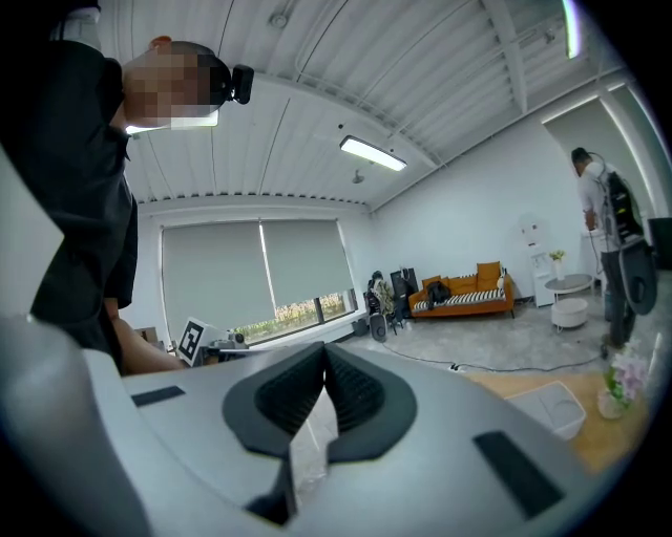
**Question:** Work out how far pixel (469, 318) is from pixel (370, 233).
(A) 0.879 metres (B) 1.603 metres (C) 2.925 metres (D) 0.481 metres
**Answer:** (C) 2.925 metres

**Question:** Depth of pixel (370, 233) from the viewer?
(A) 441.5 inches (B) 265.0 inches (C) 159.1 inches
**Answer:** (C) 159.1 inches

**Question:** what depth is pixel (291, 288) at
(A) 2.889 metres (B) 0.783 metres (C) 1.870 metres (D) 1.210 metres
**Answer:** (A) 2.889 metres

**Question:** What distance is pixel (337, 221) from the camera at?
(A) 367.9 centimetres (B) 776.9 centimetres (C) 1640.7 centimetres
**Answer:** (A) 367.9 centimetres

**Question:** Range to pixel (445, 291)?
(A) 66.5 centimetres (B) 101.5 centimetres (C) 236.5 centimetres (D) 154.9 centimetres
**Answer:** (C) 236.5 centimetres

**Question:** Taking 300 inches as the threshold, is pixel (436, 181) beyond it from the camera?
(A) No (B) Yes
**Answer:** (A) No

